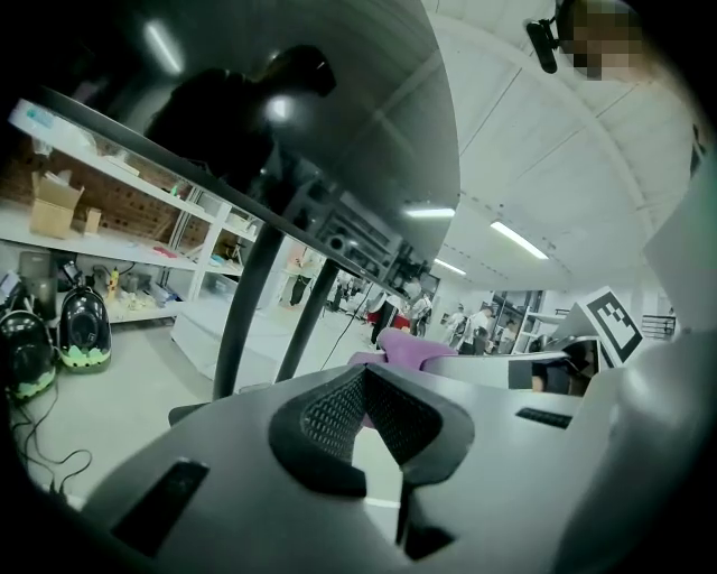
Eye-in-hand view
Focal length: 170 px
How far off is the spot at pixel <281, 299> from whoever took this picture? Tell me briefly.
The distance between the lens and the spot at pixel <281, 299> is 365 centimetres.
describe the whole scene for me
A wide fisheye view from a gripper, with its dark textured jaws at the bottom centre and something purple just beyond them. A large glossy black screen-like panel on dark supports fills the upper left, with white shelves holding boxes and odds and ends behind it. Further back is a bright white room with strip lights and several people standing around.
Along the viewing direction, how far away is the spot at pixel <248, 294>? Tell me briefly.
The depth of the spot at pixel <248, 294> is 29 centimetres.
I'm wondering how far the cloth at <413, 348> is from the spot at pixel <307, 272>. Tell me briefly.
As the crow flies, the spot at pixel <307, 272> to the cloth at <413, 348> is 401 centimetres.
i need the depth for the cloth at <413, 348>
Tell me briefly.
The cloth at <413, 348> sits 13 centimetres from the camera.
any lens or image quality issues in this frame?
strong fisheye distortion, dark vignetted corners
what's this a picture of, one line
A fisheye gripper-camera view of a busy white workshop-like room, with a big glossy black panel overhead and shelving on the left.
